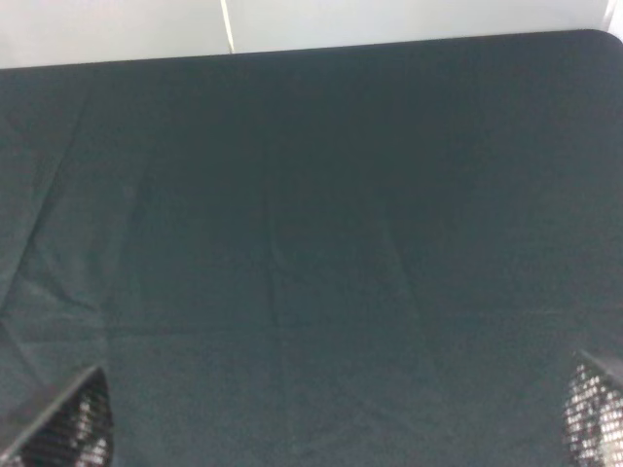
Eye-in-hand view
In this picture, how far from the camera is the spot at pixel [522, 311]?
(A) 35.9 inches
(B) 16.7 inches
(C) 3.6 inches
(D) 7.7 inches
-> B
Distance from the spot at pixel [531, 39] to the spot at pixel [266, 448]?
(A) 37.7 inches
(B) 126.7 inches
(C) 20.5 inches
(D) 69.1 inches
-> C
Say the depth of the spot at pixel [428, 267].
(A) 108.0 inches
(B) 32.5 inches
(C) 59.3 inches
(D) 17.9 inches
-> D
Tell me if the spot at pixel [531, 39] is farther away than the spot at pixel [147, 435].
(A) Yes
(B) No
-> A
